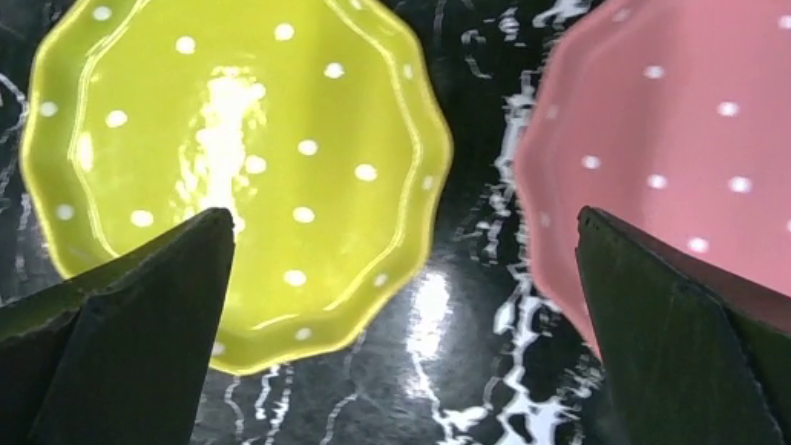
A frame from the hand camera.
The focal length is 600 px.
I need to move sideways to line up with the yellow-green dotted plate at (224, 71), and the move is eight centimetres to the left.
